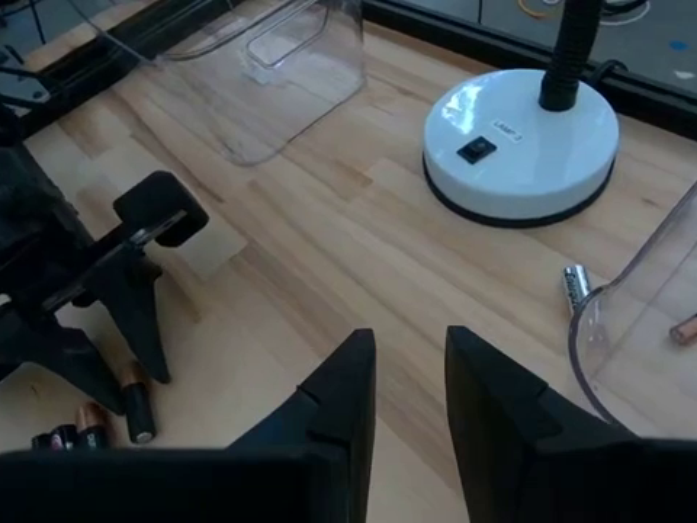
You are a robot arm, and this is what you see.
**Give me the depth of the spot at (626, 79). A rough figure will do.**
Approximately 0.33 m.

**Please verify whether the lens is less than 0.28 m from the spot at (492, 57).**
No.

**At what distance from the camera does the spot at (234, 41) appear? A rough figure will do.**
Approximately 0.31 m.

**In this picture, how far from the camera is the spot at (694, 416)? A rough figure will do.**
Approximately 0.22 m.

